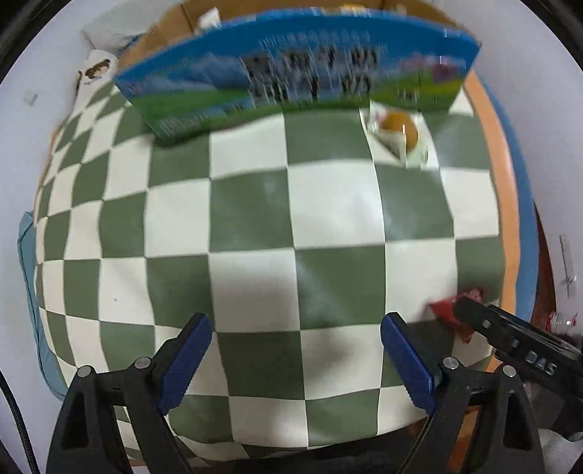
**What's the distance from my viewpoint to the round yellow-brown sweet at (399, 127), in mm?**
191

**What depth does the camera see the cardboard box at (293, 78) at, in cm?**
16.6

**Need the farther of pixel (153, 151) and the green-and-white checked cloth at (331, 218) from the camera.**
pixel (153, 151)

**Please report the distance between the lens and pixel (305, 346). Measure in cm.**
18.5

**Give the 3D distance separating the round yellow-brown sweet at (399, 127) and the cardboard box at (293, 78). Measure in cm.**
10.9

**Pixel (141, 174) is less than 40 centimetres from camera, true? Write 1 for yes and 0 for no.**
1

